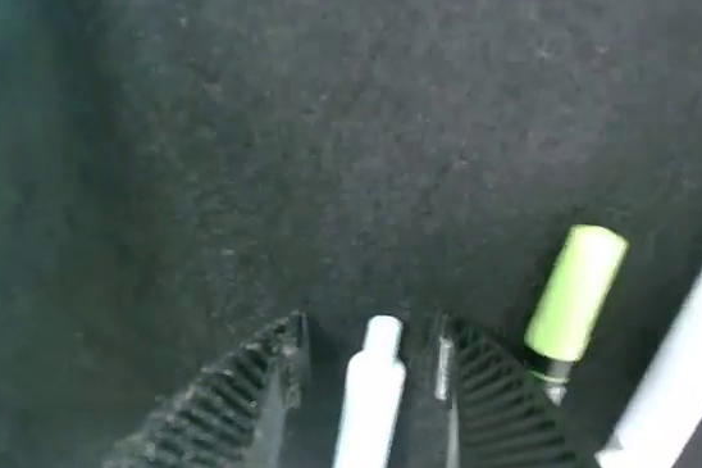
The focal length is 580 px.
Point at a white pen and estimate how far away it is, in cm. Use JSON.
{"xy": [367, 445], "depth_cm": 13.1}
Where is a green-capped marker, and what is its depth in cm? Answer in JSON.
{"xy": [571, 296], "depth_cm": 11.5}
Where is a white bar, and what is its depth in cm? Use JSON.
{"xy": [693, 355], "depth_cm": 11.8}
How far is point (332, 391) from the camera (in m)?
0.134
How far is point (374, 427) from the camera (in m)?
0.129
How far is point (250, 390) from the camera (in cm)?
11.1
